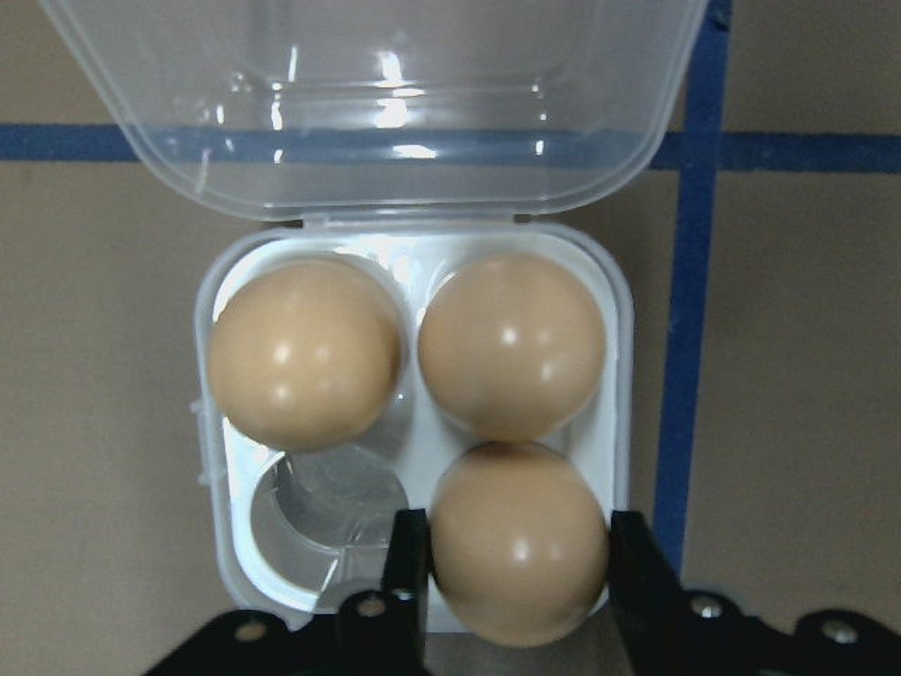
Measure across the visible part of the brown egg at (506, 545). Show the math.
True size: about 3.8 cm
Opposite edges: (432, 545), (607, 545)
Size in the image = 607 - 432 = 175 px
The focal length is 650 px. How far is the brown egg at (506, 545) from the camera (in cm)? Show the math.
Distance = focal length * true size / size in the image = 650 * 3.8 / 175 = 14.1 cm
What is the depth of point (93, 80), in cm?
17.4
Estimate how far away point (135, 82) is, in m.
0.175
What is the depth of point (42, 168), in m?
0.180
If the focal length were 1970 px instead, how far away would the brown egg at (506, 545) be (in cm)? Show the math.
Distance = focal length * true size / size in the image = 1970 * 3.8 / 175 = 42.8 cm
